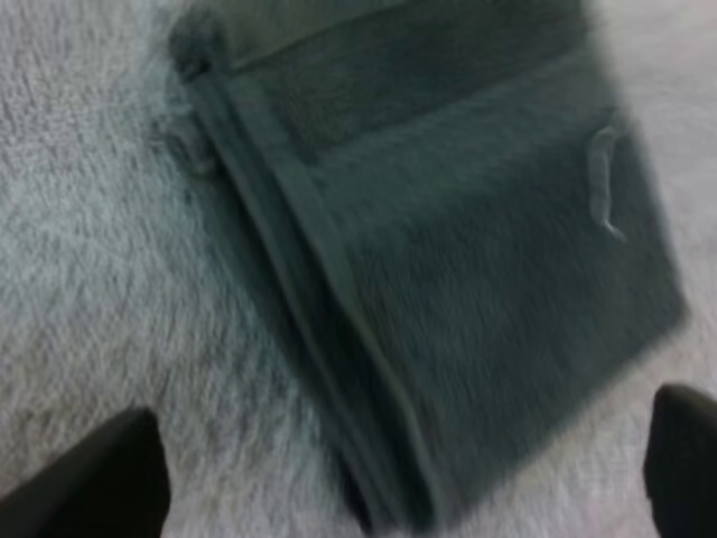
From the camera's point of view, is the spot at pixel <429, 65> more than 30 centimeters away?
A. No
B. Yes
A. No
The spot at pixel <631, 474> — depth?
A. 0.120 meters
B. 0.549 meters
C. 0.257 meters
C. 0.257 meters
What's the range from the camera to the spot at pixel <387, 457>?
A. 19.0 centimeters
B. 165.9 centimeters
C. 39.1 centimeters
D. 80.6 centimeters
A. 19.0 centimeters
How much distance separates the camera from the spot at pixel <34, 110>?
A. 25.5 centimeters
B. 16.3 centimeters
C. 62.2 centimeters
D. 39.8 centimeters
B. 16.3 centimeters
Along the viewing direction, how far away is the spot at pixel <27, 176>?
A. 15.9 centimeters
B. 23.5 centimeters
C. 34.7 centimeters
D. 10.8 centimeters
A. 15.9 centimeters
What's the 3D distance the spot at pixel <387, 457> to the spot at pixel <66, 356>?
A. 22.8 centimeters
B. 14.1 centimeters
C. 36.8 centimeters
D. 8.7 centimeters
D. 8.7 centimeters
